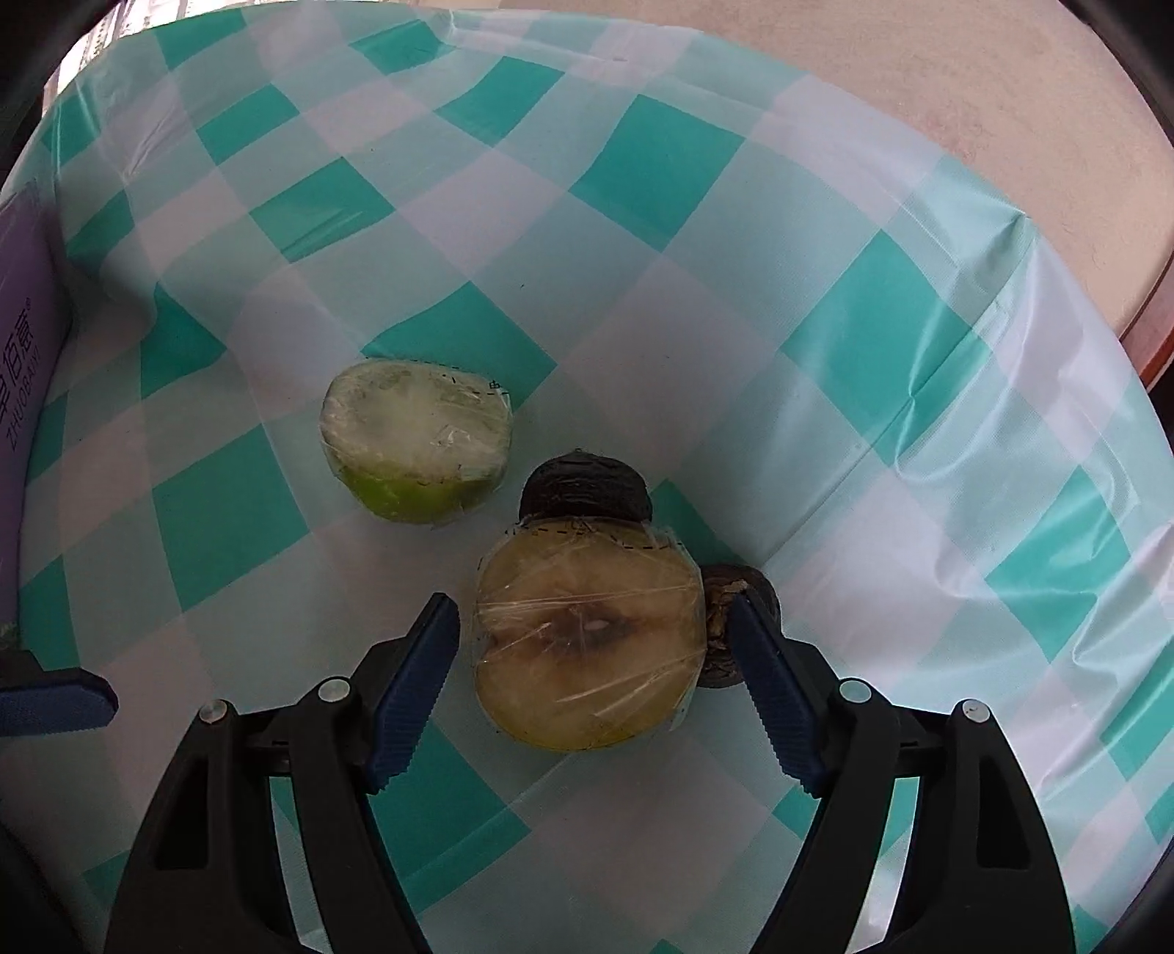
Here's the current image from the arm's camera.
<question>How much length does the dark wrinkled fruit near column 572, row 485 have? I need it in m. Roughly is fine.</question>
<answer>0.03 m</answer>
